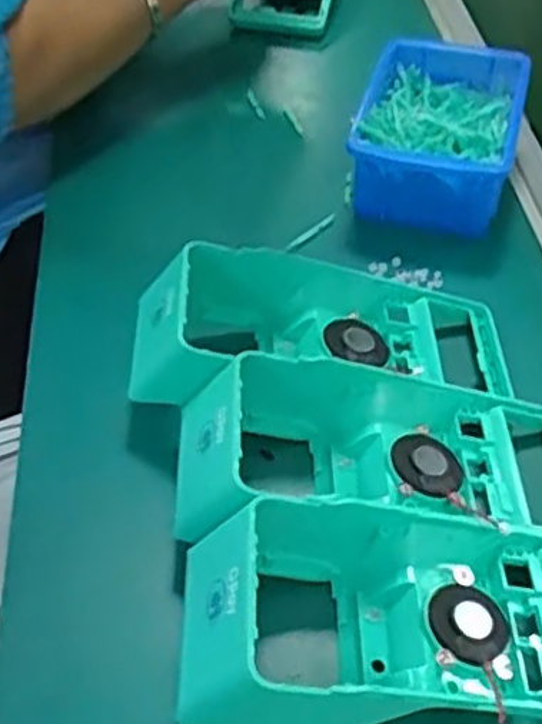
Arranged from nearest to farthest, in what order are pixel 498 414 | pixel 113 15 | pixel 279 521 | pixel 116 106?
1. pixel 279 521
2. pixel 498 414
3. pixel 113 15
4. pixel 116 106

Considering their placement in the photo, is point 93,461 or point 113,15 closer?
point 93,461

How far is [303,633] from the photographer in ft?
1.160

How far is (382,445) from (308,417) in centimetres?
4.1

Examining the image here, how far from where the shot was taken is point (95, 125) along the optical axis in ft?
2.276

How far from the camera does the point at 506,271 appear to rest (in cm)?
51.5

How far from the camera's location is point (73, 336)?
1.567 feet

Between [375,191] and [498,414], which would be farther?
[375,191]

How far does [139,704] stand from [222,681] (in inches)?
2.53

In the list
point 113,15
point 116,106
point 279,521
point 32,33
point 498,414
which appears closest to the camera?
point 279,521

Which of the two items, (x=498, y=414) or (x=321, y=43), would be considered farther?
(x=321, y=43)

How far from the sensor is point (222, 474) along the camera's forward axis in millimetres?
346

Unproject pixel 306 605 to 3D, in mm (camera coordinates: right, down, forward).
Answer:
(15, 104, 358)

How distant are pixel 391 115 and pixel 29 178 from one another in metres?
0.313

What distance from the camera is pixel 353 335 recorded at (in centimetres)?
43.5

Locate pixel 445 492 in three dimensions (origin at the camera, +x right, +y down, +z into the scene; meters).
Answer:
(0.077, 0.058, 0.372)

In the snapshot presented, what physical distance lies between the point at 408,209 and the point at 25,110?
25.8 centimetres

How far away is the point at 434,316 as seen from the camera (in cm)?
46.6

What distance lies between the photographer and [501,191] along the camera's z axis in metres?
0.527

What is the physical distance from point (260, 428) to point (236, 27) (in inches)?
17.16

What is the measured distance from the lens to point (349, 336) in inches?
17.13

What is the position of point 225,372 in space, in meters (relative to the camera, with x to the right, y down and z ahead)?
(-0.020, 0.005, 0.385)

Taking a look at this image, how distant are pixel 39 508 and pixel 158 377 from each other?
0.084 metres
